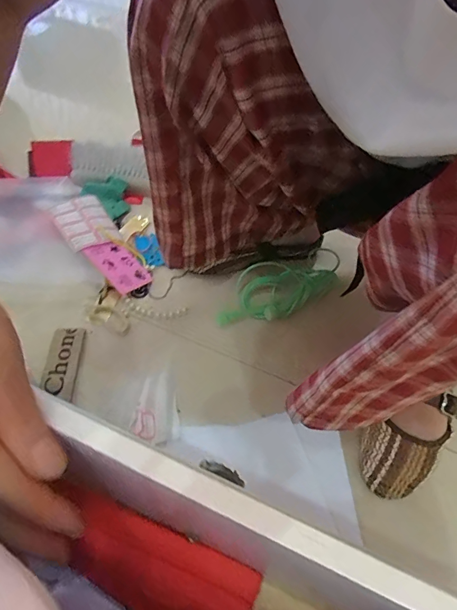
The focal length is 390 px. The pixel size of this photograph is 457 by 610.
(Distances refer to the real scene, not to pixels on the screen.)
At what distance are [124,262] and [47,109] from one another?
0.394 meters

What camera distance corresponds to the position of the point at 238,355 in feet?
1.778

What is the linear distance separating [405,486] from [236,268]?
1.221 ft

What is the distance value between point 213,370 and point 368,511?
0.244 meters

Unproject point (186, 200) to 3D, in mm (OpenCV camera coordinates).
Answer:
(-47, -117, 440)

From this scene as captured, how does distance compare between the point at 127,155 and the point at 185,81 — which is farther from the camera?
the point at 127,155

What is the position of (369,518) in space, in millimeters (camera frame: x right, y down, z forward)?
(156, 236, 433)

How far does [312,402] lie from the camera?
0.337m

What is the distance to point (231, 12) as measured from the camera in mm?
256

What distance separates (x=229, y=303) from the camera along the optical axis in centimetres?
58.1

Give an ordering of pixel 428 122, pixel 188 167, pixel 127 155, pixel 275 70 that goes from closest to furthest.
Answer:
pixel 428 122, pixel 275 70, pixel 188 167, pixel 127 155

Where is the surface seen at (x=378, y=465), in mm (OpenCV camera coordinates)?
(168, 179, 436)

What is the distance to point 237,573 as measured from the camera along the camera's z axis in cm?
22.8

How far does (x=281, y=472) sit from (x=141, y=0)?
1.519ft

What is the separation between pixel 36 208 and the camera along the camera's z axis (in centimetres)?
65.9

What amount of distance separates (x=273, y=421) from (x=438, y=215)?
0.337m

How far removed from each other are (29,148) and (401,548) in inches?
35.40

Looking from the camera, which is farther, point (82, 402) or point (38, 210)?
point (38, 210)

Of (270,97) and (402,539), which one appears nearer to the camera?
(270,97)

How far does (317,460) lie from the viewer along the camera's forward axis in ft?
1.511

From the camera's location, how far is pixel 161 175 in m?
0.400

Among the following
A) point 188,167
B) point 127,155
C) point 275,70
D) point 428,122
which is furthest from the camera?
point 127,155

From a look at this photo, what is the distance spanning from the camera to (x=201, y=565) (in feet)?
0.760
